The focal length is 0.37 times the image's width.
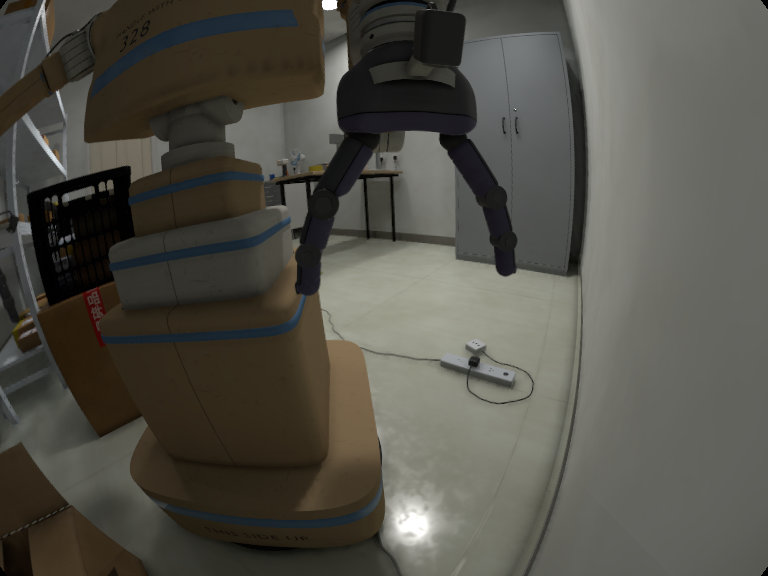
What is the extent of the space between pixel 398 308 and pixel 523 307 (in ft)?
2.136

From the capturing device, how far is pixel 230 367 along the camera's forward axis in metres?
0.310

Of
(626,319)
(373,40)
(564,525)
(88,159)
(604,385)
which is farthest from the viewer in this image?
(88,159)

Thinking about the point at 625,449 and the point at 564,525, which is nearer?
the point at 625,449

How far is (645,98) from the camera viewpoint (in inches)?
8.00

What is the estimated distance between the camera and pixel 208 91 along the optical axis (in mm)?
258

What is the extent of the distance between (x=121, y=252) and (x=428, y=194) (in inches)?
106.72

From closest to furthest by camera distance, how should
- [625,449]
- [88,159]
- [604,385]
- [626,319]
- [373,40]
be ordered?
[373,40] < [625,449] < [626,319] < [604,385] < [88,159]

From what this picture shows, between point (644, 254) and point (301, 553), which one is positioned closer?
point (644, 254)

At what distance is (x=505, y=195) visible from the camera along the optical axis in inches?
7.12

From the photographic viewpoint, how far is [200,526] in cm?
32.2

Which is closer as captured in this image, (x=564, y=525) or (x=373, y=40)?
(x=373, y=40)

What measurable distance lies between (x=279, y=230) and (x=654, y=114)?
554 millimetres

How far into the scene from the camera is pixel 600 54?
1.421 feet

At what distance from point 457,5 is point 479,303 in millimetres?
2848

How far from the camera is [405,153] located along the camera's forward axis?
2.701 metres

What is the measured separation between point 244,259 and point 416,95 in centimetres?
26.2

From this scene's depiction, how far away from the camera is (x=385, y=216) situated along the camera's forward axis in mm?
3106

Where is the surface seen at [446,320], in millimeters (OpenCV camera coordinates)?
(286, 149, 1282)

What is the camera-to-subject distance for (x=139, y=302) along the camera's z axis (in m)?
0.298

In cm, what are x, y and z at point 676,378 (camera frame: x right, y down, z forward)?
(22.5, 7.0, 12.9)

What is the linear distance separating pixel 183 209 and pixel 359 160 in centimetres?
29.0

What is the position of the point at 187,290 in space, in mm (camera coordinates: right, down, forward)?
(-251, 3, 306)
